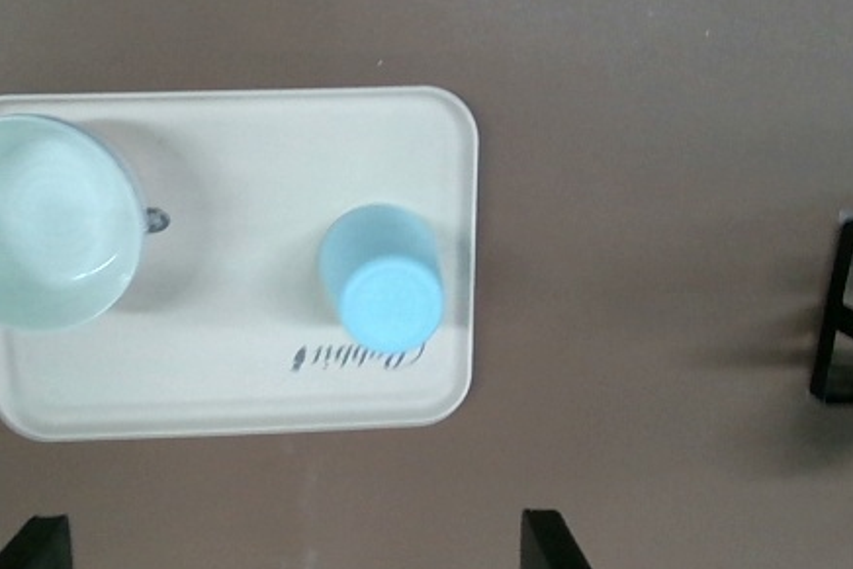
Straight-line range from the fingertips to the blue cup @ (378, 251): 24.6 cm.
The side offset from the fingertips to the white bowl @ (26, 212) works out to 17.5 cm left.
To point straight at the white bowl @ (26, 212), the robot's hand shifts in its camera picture up.
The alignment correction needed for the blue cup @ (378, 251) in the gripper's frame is 2.6 cm right and 3.5 cm up.
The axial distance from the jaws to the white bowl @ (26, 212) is 27.5 cm.
